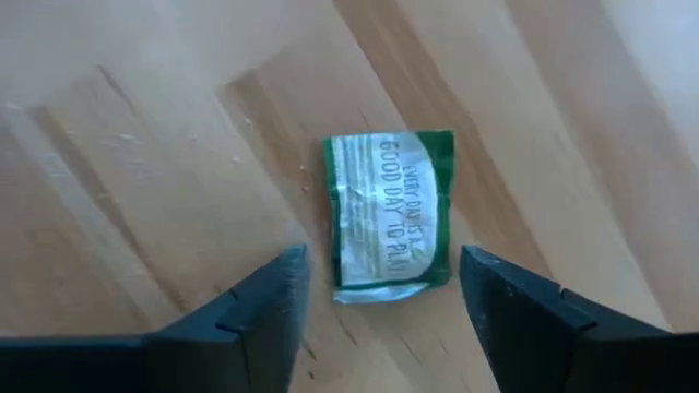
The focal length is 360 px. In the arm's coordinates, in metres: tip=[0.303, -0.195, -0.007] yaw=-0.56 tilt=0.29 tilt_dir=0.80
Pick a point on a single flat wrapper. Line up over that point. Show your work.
Single flat wrapper: pixel (390, 214)
Where the gripper would land: (389, 257)
Gap right in the picture ≈ 0.000 m
Gap up in the picture ≈ 0.013 m
Picture right, in the arm's axes = (cos(yaw), sin(yaw)) = (cos(-0.56), sin(-0.56)) = (0.847, -0.531)
Picture up, in the arm's axes = (-sin(yaw), cos(yaw)) = (0.531, 0.847)
Move = gap right * picture right + gap up * picture up = 0.000 * (0.847, -0.531) + 0.013 * (0.531, 0.847) = (0.007, 0.011) m
Goal = tip + move = (0.303, -0.195) + (0.007, 0.011) = (0.310, -0.184) m
Length of the move = sqrt(0.007^2 + 0.011^2) = 0.013 m
Already lined up (within 0.02 m)? 0.013 < 0.02, so yes
